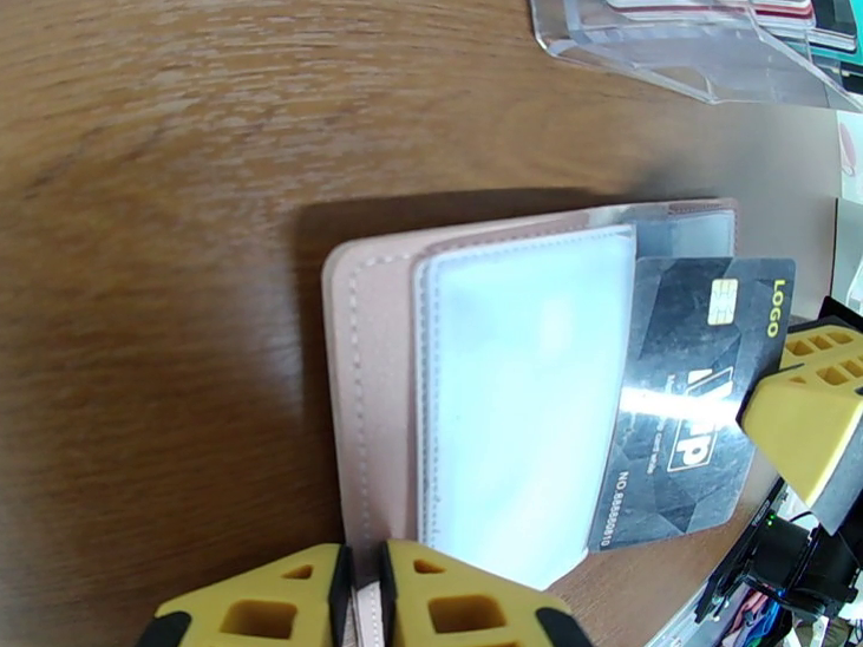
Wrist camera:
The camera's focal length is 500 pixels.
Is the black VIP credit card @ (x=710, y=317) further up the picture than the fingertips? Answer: Yes.
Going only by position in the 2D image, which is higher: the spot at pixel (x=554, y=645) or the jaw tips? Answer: In the 2D image, the jaw tips appear higher than the spot at pixel (x=554, y=645).
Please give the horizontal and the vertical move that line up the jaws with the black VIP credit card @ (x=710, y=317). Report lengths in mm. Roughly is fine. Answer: Move 78 mm to the right and 37 mm up to align with the black VIP credit card @ (x=710, y=317).
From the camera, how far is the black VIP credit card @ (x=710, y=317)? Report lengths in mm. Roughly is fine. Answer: 97 mm, roughly.
